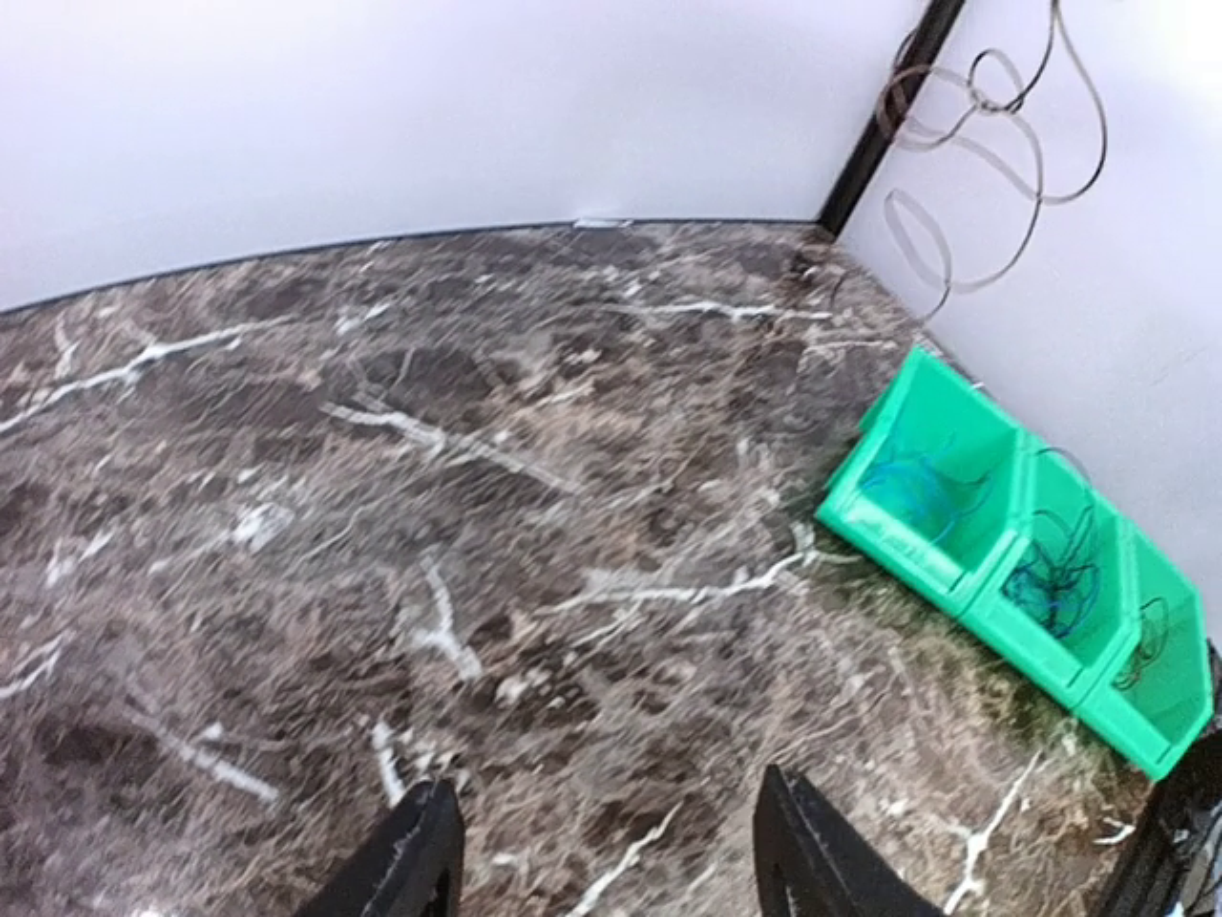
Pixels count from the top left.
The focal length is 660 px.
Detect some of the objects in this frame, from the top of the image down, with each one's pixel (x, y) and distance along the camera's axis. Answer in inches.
green plastic bin: [948, 553], 16.9 in
green plastic bin: [1068, 665], 13.8 in

